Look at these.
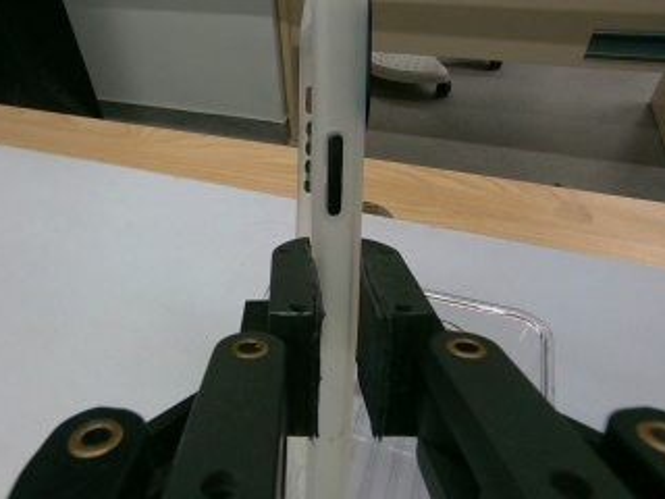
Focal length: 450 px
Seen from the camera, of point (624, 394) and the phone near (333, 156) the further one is point (624, 394).
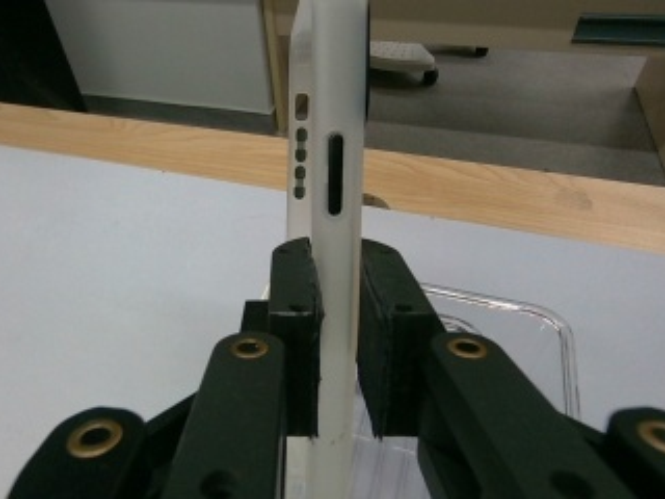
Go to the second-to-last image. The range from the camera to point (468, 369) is 2.6 inches.
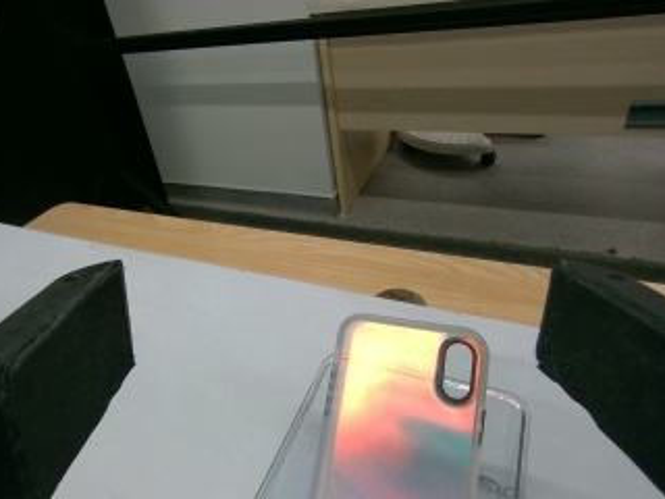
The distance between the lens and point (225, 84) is 58.9 inches.
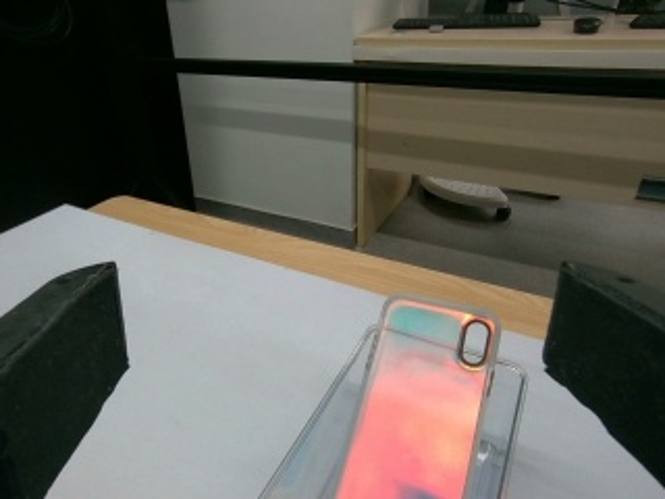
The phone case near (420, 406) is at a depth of 10.5 inches.
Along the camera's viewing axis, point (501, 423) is 11.1 inches out.
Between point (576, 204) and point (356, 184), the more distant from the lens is point (576, 204).
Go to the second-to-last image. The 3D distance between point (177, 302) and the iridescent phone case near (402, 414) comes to 10.2 inches.
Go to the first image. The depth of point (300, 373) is 3.0 inches.
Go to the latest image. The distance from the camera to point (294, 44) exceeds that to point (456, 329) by 44.7 inches.
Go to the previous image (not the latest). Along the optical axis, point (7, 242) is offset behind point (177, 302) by 5.1 inches.
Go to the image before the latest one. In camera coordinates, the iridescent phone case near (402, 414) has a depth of 8.5 inches.
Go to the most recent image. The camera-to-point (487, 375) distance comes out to 10.8 inches.
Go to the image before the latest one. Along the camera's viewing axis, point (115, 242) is 21.4 inches out.
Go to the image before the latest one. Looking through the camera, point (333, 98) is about 56.0 inches away.
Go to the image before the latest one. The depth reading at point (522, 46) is 45.5 inches.
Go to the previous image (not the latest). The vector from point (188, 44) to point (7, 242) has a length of 30.9 inches.
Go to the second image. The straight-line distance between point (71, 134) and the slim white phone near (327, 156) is 17.1 inches.
